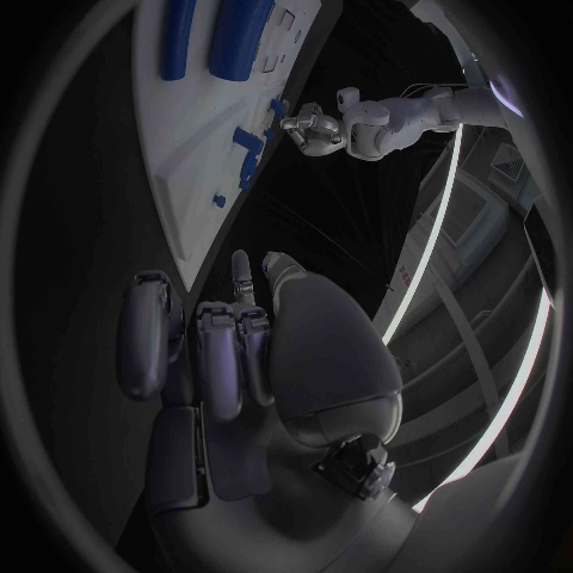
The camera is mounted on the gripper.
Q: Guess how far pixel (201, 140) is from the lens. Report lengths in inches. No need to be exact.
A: Roughly 4in
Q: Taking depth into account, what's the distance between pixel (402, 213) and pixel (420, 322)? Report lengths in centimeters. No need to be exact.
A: Roughly 178cm
